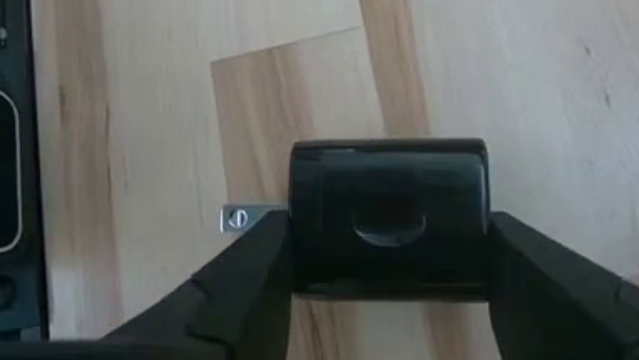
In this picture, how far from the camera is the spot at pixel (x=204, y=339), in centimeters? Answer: 6.2 cm
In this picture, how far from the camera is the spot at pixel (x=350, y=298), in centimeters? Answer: 10.6 cm
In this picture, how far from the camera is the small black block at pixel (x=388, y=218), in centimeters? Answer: 10.2 cm
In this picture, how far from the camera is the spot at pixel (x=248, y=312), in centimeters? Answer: 7.0 cm
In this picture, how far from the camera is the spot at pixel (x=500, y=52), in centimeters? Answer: 13.4 cm
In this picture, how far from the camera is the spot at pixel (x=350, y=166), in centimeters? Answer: 10.3 cm
